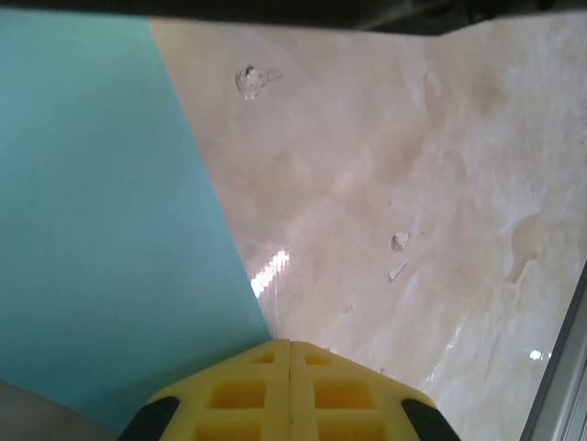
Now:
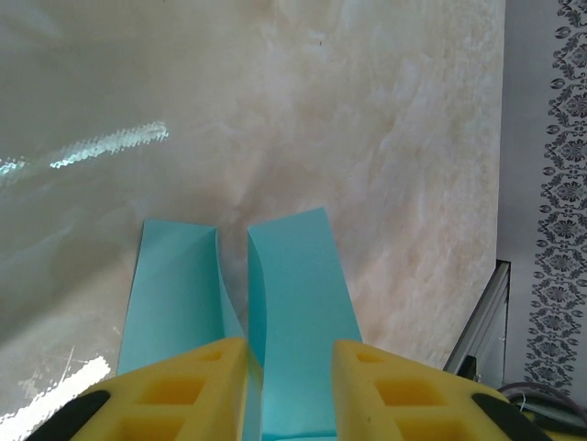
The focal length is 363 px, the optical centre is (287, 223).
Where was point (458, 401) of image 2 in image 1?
on the gripper
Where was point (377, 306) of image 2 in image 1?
[478, 45]
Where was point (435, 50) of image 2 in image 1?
out of view
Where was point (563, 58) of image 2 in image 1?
out of view
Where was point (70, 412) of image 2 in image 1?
on the gripper
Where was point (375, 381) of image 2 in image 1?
on the gripper
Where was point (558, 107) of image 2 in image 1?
out of view
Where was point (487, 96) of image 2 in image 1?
out of view
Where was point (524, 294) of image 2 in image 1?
out of view
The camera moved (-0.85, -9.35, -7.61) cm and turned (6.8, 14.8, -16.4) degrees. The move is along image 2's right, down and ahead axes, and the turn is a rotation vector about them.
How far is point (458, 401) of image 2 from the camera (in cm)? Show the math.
In image 1: it moves with the camera, so can't triangulate
Estimated depth ≈ 6.1 cm
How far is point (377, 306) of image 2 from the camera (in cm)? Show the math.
In image 1: (478, 45)
Lens distortion: small
With the camera's turn undone = (478, 45) rotated by (-6.8, -14.8, 16.4) degrees = (396, 150)
Disparity in y = 150 − 306 = -156 px
Pixels from centre = 150 − 223 = -73 px
Depth = (focal length × move down − pixels from centre × move ahead) / disparity = (363 × (-9.35) − (-73) × (-7.61)) / (-156) = (-3394.05 − 555.53) / (-156) = -3949.58 / (-156) = 25.3 cm
